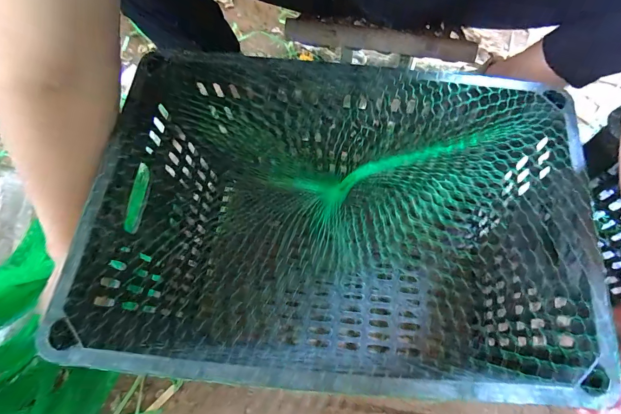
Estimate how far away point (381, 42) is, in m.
0.448
